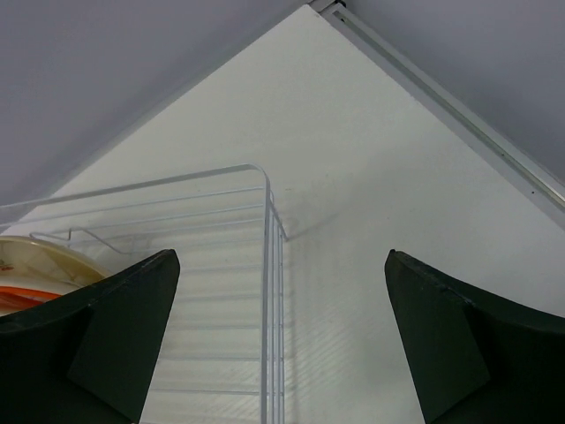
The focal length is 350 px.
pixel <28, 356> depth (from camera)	64 mm.
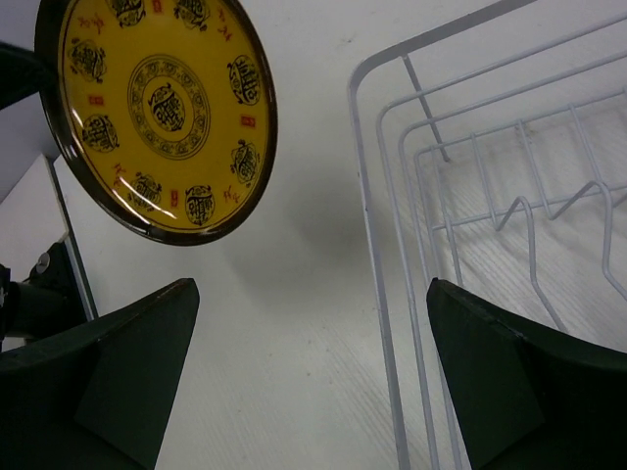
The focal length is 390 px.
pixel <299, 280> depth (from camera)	332 mm.
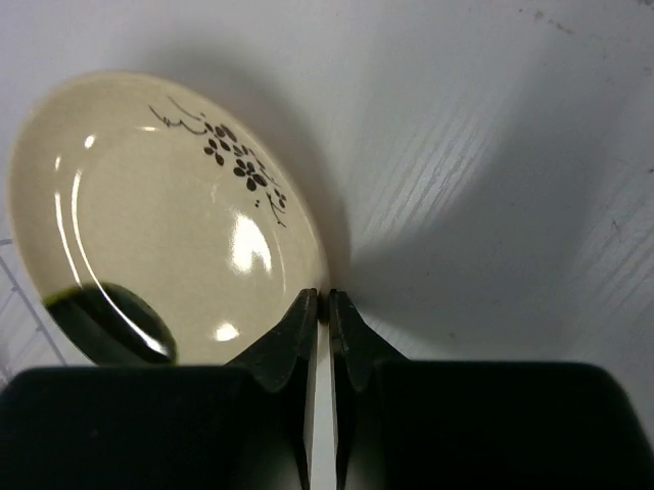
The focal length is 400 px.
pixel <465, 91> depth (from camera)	112 mm.
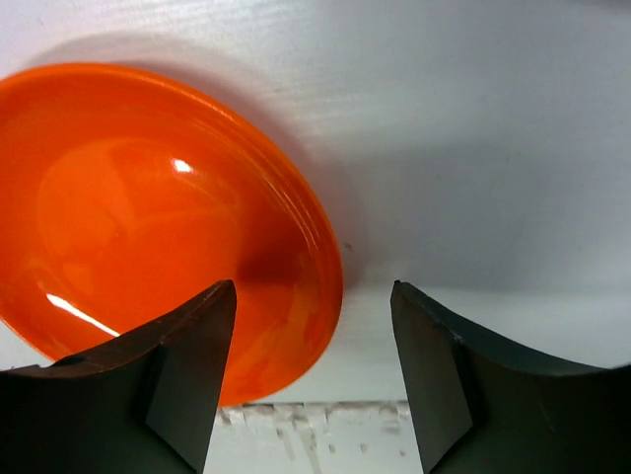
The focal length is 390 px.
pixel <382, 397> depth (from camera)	190 mm.
